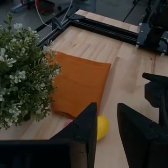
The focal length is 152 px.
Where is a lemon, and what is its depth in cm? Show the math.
Position in the image: (102, 127)
Edge pixels: (103, 138), (103, 115)
Apparent size = 138 - 115 = 23 px
Real size: about 4.9 cm
Depth = focal length * real size / apparent size = 152 * 4.9 / 23 = 32.4 cm
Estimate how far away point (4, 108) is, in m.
0.229
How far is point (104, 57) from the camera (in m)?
0.560
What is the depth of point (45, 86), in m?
0.249
